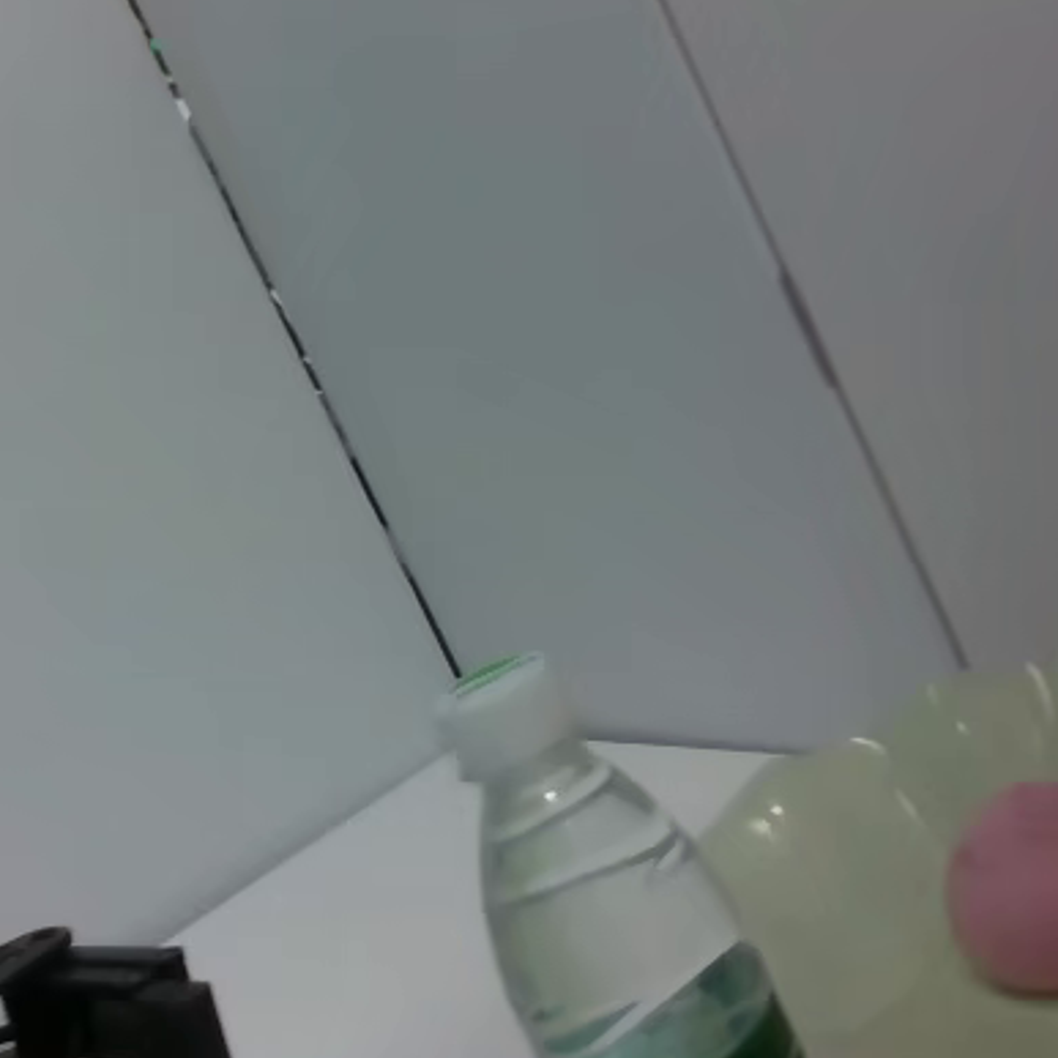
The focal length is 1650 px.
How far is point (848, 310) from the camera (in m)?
0.600
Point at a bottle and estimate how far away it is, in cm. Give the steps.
Position in the image: (611, 909)
Endpoints: (493, 943), (697, 852)
Size in the image = sqrt((697 - 493)^2 + (943 - 852)^2) = 223 px
Actual size ≈ 5.4 cm
Depth = focal length * actual size / size in the image = 1650 * 5.4 / 223 = 40.0 cm
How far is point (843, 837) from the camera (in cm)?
57.3
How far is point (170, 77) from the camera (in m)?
0.963
